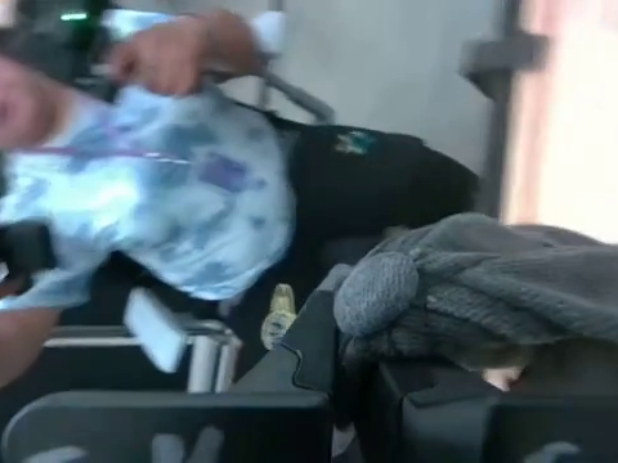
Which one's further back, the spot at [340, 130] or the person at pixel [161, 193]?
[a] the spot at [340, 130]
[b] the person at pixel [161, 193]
a

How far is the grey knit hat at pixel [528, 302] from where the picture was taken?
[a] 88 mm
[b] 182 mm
a

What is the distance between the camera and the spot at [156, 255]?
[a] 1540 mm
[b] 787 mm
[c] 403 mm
b

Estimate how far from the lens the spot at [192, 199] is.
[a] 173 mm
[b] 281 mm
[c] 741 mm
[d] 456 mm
c

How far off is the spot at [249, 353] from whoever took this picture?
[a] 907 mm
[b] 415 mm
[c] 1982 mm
a

